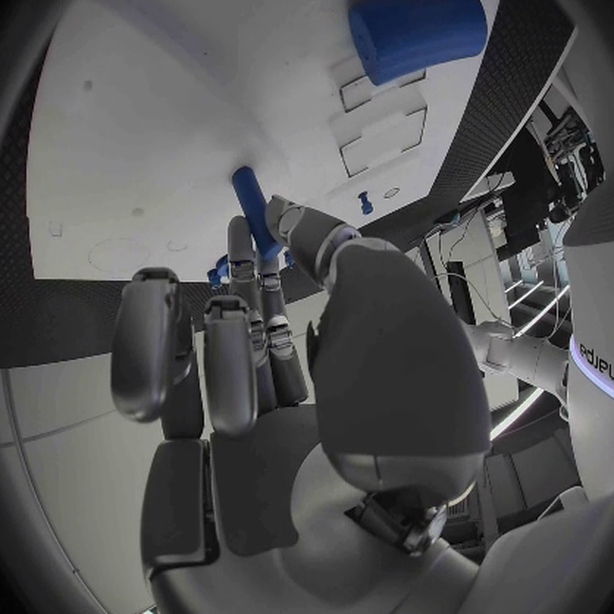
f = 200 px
Prompt: From where the camera sits, does the surface at x=407, y=226 lie nearer than the surface at x=178, y=134?
[A] Yes
[B] No
Response: [B] No

Prompt: distance camera the peg at x=251, y=207
[A] 4.6 inches
[B] 1.5 inches
[C] 2.6 inches
Response: [A] 4.6 inches

Prompt: Estimate the distance that separates the peg at x=251, y=207 and the surface at x=246, y=115.
[A] 0.4 inches
[B] 1.8 inches
[C] 0.9 inches
Response: [B] 1.8 inches

Prompt: Please report the distance between the lens and the surface at x=362, y=147.
[A] 1.2 inches
[B] 2.4 inches
[C] 0.6 inches
[D] 5.0 inches
Response: [D] 5.0 inches

Prompt: Of the surface at x=432, y=218 and the surface at x=246, y=115, which lies nearer to the camera?
[A] the surface at x=246, y=115
[B] the surface at x=432, y=218
Response: [A] the surface at x=246, y=115

Prompt: Compute the depth of the surface at x=404, y=88 in camera coordinates.
[A] 3.3 inches
[B] 1.6 inches
Response: [A] 3.3 inches

